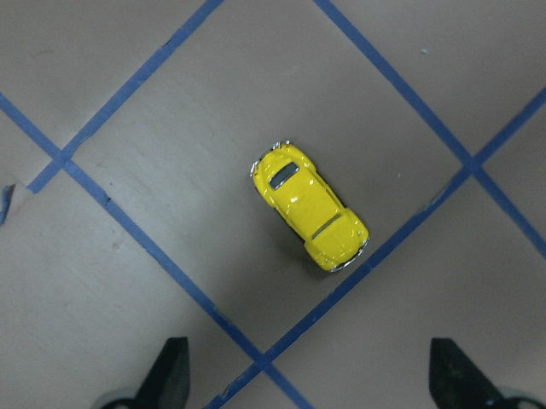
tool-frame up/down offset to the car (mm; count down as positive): -40
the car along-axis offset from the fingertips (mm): 144
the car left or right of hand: right
